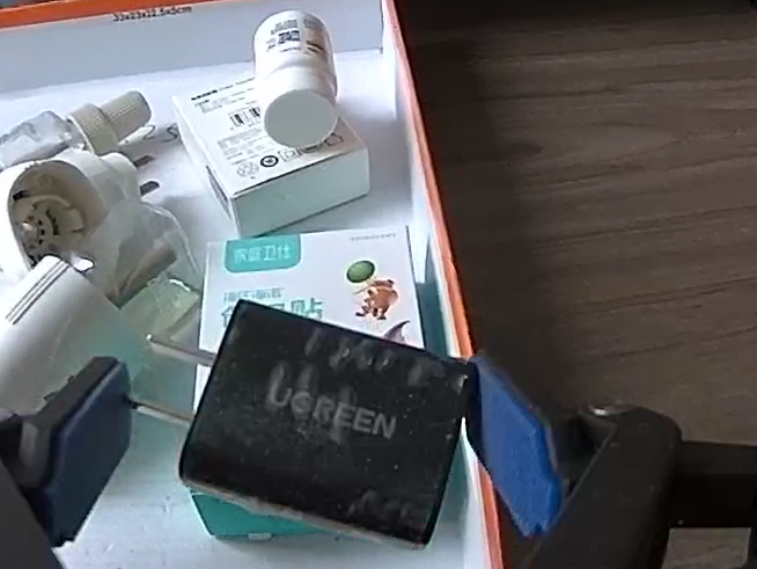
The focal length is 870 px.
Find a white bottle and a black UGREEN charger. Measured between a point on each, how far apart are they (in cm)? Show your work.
White bottle: pixel (291, 73), depth ≈ 32.5 cm
Black UGREEN charger: pixel (322, 418), depth ≈ 12.7 cm
Gap in the image plane ≈ 7.3 cm
Depth gap = 32.5 - 12.7 = 19.8 cm
Straight-line distance = √(gap in the image plane² + depth gap²) = √(7.3² + 19.8²) = 21.1 cm
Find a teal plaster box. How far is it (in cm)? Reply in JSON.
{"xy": [322, 279], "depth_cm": 27.7}
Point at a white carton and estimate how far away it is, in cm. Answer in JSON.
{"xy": [278, 159], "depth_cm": 33.3}
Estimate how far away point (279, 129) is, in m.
0.327
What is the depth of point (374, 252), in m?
0.283
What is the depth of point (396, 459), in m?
0.123
